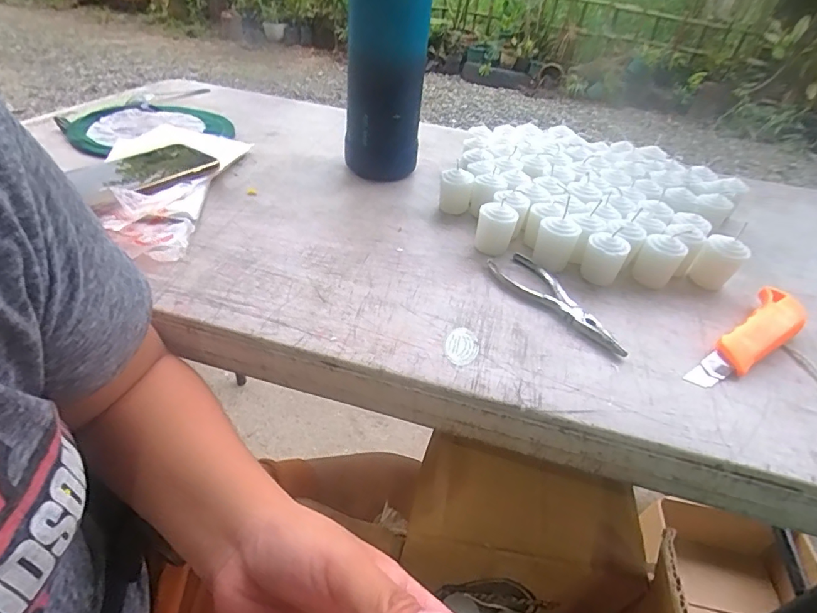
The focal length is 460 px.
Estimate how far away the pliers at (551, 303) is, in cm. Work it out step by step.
Edges: (486, 262), (628, 354)
Physical size across the view ≈ 15.1 cm
Apparent size = √((628 − 486)² + (354 − 262)²) = 169 px
Distance from the camera = focal length × physical size / apparent size = 460 × 15.1 / 169 = 41.1 cm
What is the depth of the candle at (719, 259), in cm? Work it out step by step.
Edges: (738, 239), (696, 285)
Physical size across the view ≈ 6.4 cm
Apparent size = √((738 − 696)² + (285 − 239)²) = 62 px
Distance from the camera = focal length × physical size / apparent size = 460 × 6.4 / 62 = 47.5 cm
